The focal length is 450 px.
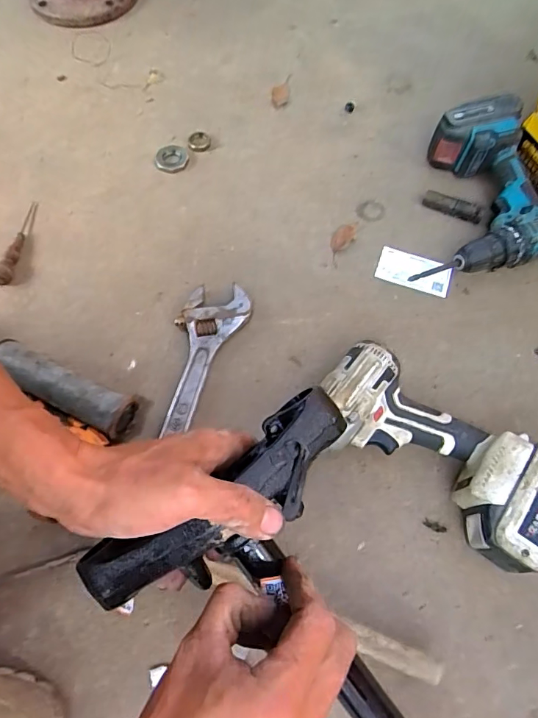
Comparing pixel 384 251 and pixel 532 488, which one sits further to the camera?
pixel 384 251

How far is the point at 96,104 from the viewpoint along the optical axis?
70.7 cm

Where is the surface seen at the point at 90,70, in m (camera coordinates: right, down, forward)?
(-0.293, -0.474, 0.742)

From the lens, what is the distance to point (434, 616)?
41.5 centimetres

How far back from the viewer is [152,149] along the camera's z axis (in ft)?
2.163

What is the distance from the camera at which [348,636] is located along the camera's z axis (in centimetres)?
25.2

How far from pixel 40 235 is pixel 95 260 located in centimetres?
9.4

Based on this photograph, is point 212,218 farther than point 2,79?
No

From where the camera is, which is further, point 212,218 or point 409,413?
point 212,218

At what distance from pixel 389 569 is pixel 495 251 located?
0.371m

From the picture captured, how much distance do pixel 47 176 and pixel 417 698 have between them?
75.6 cm

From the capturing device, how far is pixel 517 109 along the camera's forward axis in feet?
1.892

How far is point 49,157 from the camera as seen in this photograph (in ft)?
2.151

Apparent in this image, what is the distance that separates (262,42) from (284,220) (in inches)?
14.87

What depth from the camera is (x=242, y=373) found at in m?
0.517

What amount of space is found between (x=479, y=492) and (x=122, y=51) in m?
0.849

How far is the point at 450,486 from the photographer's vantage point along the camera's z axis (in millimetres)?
461

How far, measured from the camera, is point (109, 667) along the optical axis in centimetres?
39.8

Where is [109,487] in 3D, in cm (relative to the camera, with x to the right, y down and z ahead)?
(-8.8, 7.1, 25.0)

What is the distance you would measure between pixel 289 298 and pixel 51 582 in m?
0.386

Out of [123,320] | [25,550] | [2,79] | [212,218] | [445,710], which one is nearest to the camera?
[445,710]

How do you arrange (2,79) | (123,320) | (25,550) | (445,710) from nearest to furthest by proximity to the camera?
1. (445,710)
2. (25,550)
3. (123,320)
4. (2,79)

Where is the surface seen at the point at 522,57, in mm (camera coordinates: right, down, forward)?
(409, -485, 728)
